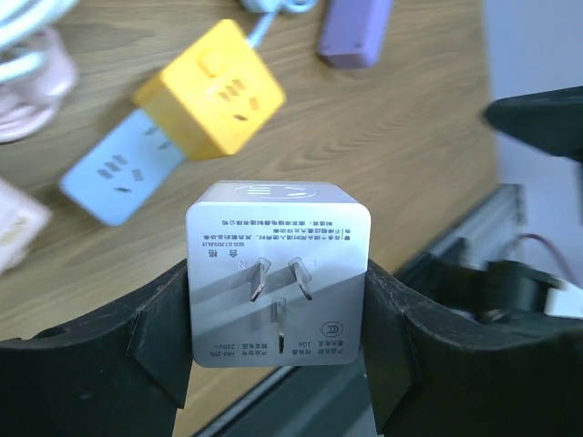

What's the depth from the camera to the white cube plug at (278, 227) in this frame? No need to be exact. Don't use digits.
one hundred eleven millimetres

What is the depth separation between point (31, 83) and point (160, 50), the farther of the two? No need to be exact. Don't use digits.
seventy-seven millimetres

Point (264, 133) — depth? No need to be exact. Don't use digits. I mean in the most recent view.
three hundred twenty-seven millimetres

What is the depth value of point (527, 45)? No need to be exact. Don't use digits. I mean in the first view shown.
five hundred eighty-two millimetres

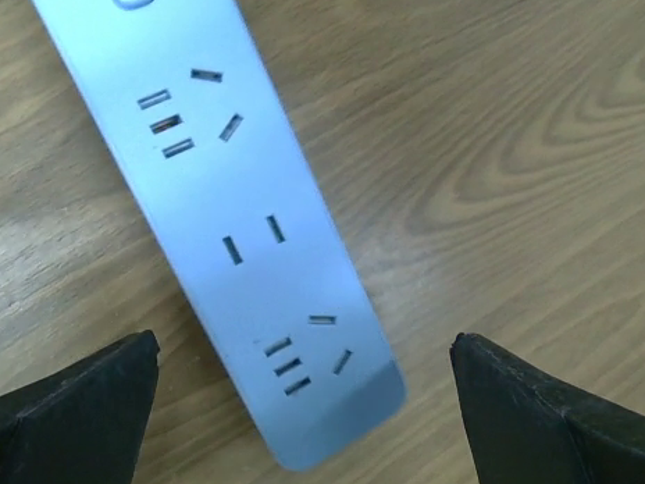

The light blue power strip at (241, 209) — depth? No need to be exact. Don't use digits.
one hundred thirty-seven millimetres

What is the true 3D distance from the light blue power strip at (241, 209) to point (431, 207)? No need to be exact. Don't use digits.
seventy-five millimetres

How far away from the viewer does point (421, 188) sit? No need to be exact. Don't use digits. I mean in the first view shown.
five hundred millimetres

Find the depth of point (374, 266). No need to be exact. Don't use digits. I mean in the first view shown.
one hundred twenty-seven millimetres

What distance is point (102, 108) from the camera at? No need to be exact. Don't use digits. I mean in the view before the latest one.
two hundred forty-two millimetres

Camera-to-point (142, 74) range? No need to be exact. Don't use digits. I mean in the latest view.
one hundred twenty-eight millimetres

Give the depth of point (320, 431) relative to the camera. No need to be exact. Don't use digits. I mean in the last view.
one hundred forty-eight millimetres

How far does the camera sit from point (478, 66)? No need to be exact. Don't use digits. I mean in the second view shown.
one hundred eighty-eight millimetres

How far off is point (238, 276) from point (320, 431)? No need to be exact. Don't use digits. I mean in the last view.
fifty millimetres

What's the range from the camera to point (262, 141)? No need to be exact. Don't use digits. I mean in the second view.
one hundred thirty-eight millimetres

